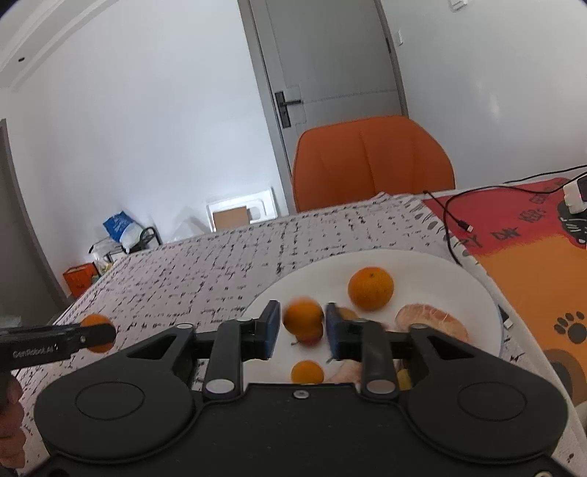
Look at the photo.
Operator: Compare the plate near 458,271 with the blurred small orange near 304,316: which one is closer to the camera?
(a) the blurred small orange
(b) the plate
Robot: (a)
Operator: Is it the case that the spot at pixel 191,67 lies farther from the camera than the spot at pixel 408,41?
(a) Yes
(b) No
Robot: (a)
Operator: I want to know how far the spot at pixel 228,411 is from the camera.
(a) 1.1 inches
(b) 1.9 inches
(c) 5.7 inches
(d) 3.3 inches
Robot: (b)
